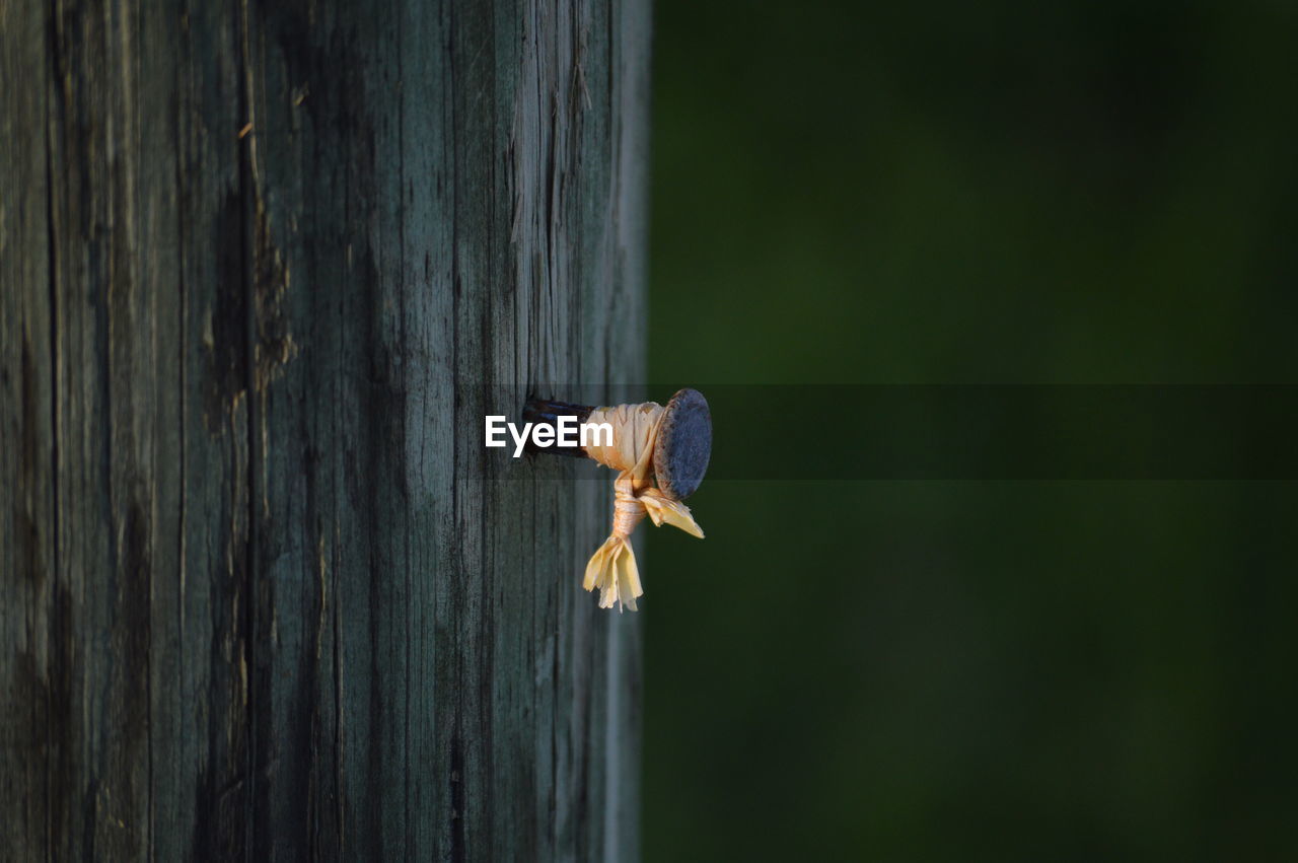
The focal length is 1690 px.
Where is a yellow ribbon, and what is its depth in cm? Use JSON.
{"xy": [630, 500], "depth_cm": 26.5}
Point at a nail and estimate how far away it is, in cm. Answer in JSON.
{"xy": [668, 446], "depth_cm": 25.9}
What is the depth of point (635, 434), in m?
0.263
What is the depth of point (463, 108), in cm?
24.5
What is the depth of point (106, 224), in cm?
21.3
